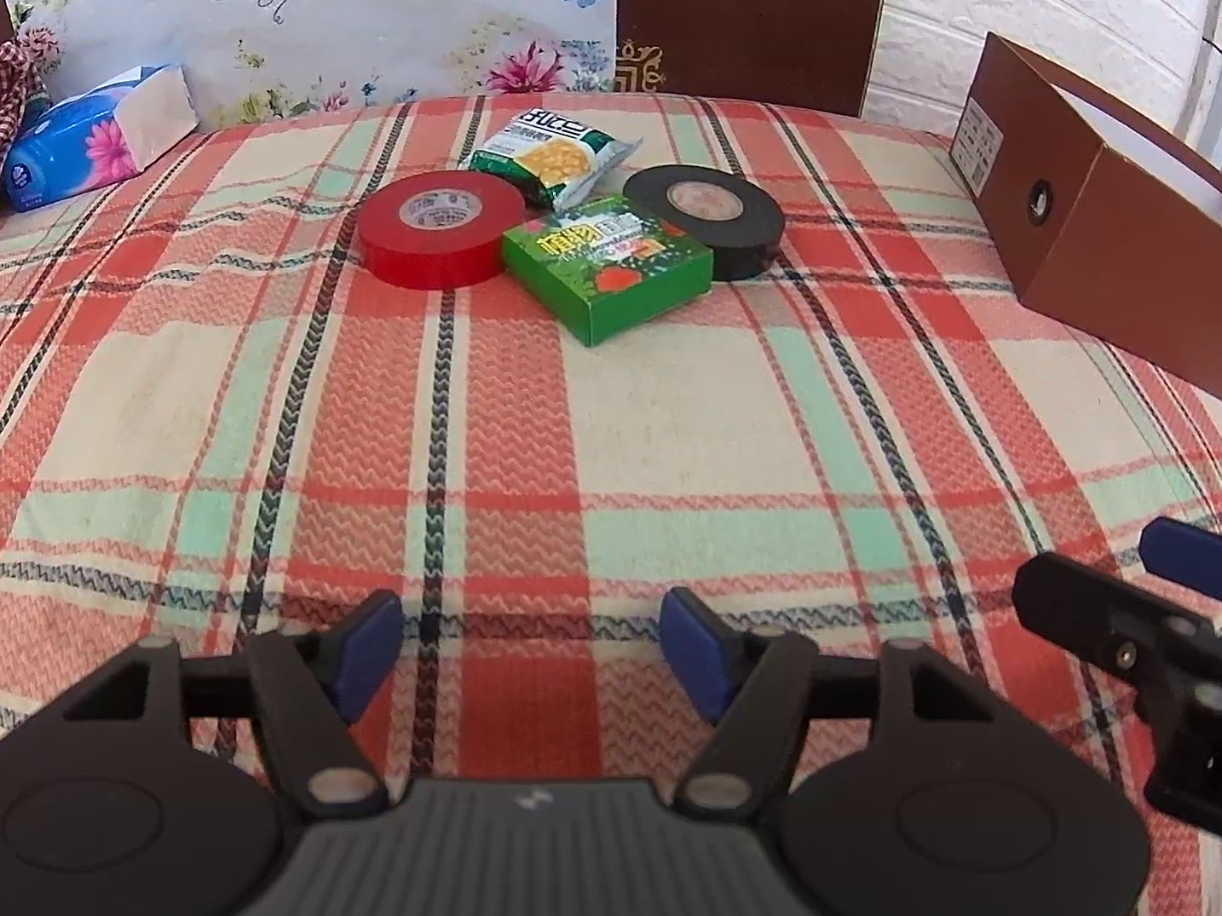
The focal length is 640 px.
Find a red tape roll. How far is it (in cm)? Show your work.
Pixel: (429, 232)
Endpoints: (357, 238), (523, 222)
Apparent size = sqrt((523 - 357)**2 + (238 - 222)**2) = 167 px
Actual size ~ 6.9 cm
Distance from the camera = focal length * actual size / apparent size = 640 * 6.9 / 167 = 26.4 cm
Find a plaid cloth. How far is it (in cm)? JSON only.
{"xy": [164, 409], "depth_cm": 20.7}
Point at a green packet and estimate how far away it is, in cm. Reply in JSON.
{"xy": [547, 155], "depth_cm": 27.5}
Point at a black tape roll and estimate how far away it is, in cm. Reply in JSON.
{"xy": [727, 213], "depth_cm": 26.5}
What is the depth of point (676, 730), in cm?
13.9
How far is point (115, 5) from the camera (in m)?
0.313
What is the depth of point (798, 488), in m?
0.187
